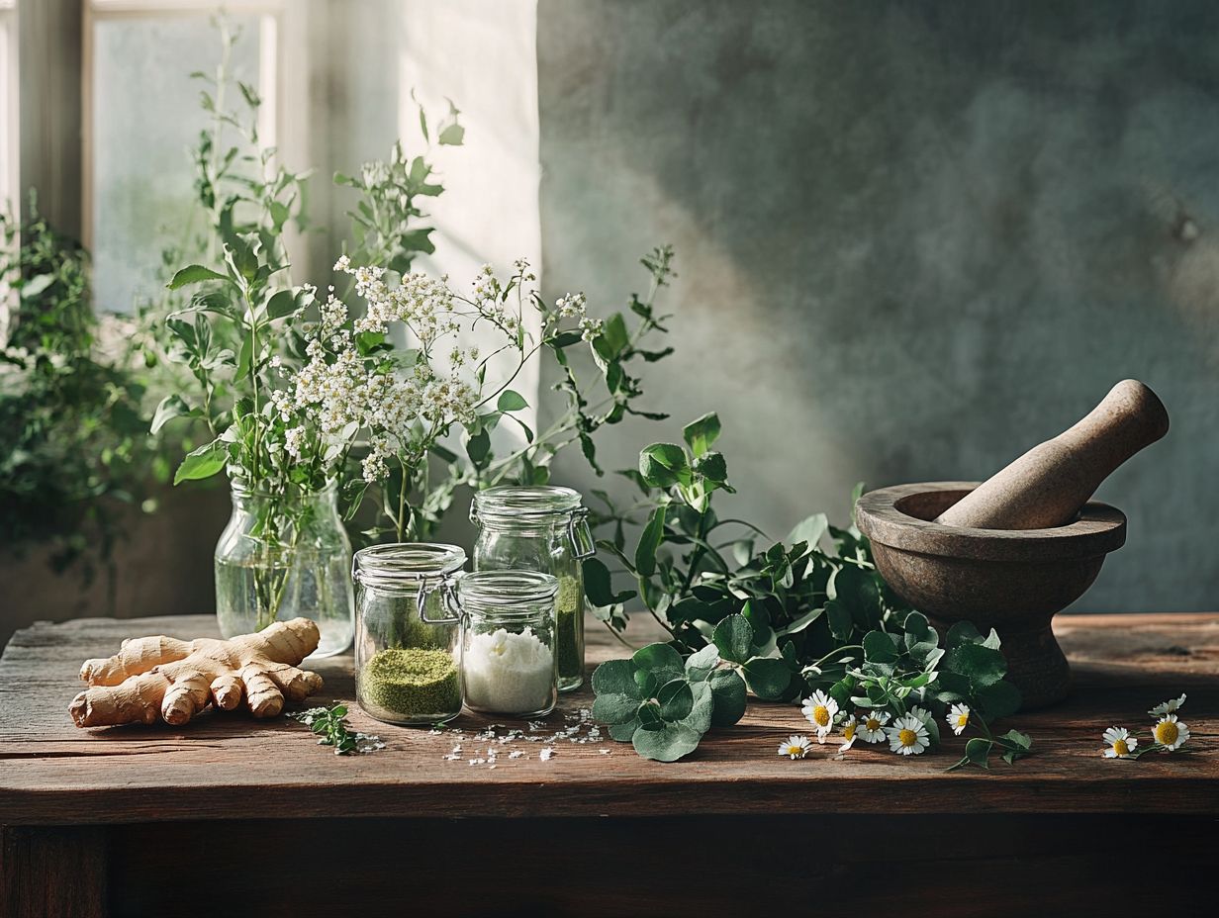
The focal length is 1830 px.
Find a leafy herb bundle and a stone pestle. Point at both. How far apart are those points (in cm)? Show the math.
Leafy herb bundle: pixel (778, 612), depth ≈ 121.8 cm
Stone pestle: pixel (1065, 465), depth ≈ 114.9 cm
Difference in the image plane ≈ 19.9 cm
Depth difference = 121.8 − 114.9 = 6.9 cm
Straight-line distance = √(difference in the image plane² + depth difference²) = √(19.9² + 6.9²) = 21.1 cm
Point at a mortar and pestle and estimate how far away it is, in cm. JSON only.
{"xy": [1014, 538], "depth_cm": 110.2}
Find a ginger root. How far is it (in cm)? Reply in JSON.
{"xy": [198, 677], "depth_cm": 113.2}
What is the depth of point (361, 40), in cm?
152.1
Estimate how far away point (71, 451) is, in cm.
149.7
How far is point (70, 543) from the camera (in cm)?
150.2
